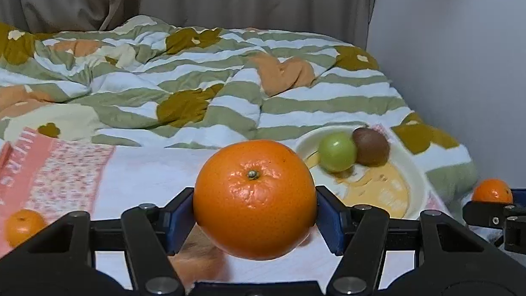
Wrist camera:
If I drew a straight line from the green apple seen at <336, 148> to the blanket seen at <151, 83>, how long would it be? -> 68.3 cm
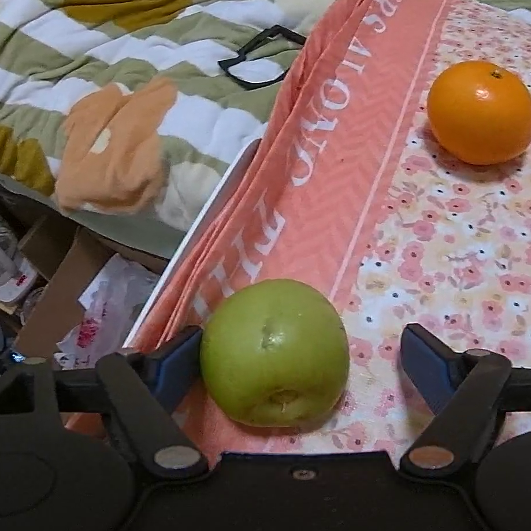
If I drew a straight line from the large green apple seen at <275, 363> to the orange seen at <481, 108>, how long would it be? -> 15.1 cm
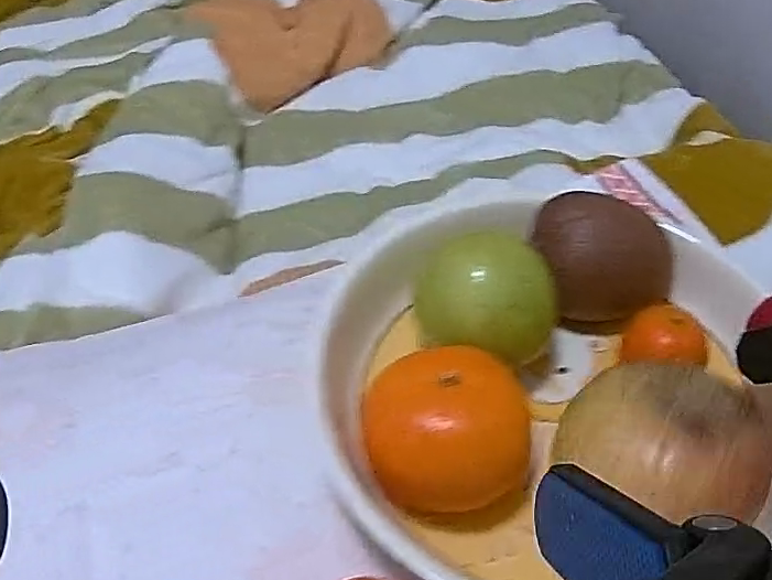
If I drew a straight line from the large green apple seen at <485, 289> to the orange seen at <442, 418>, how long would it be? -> 5.9 cm
